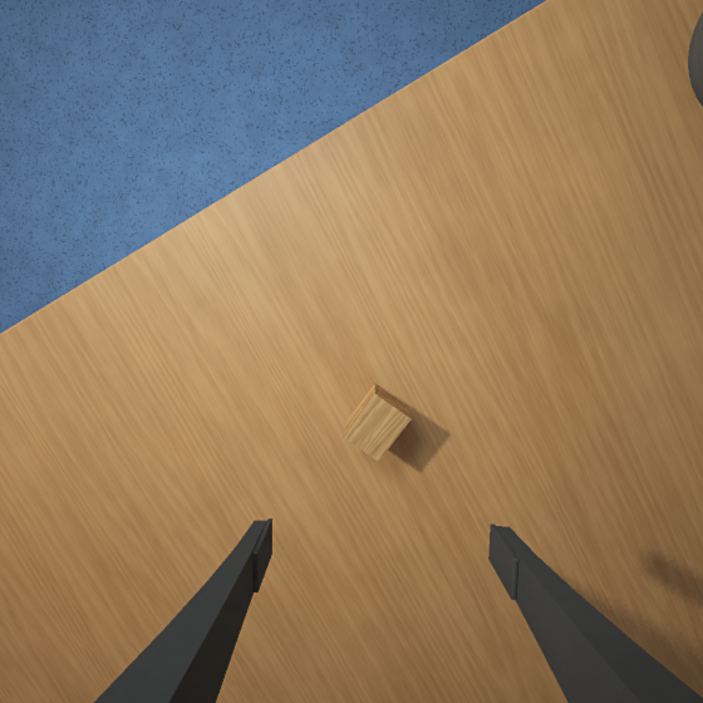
Q1. What is the remaining forward travel for the fingers to reach the block in centimetres?
A1. 9.1 cm.

Q2. Out of pixel (4, 637) and pixel (349, 471), which is closer to the end effector?
A2. Pixel (349, 471).

Q3. How long is a straight line from the fingertips to pixel (132, 486) in centimetres?
A3. 23.4 cm.

Q4. up or down, end-effector frame, gripper line to the block, how far
[centimetres]
A4. Up by 1.6 cm.

